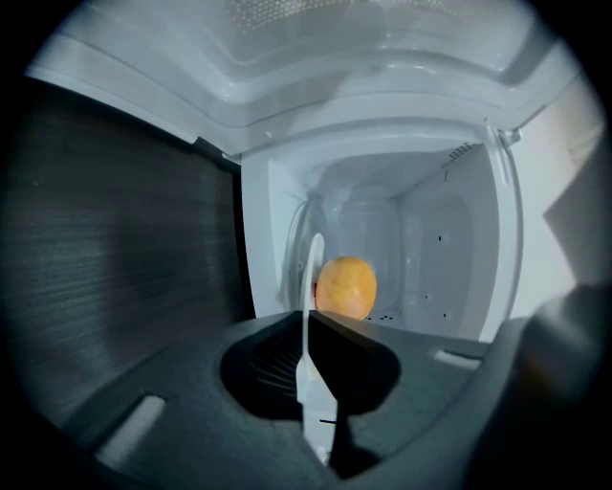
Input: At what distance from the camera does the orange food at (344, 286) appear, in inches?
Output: 5.0 in
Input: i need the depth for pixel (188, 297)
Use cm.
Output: 8.2 cm
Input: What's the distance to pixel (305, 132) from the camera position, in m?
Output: 0.087 m
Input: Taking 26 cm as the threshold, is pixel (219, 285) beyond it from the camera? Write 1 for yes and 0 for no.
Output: 0
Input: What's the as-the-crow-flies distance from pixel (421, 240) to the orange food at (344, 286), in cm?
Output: 21.4 cm
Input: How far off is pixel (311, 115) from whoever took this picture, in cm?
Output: 7.4 cm
